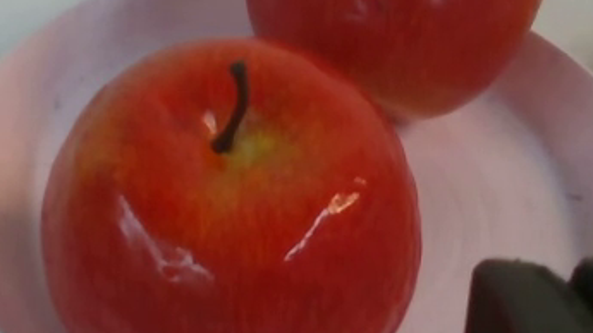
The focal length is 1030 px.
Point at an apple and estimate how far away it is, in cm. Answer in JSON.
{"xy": [232, 232], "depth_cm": 18.7}
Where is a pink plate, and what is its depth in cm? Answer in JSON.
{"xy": [542, 172], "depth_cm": 29.0}
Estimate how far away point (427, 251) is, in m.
0.27
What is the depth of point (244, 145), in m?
0.20
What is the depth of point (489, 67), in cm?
26.6
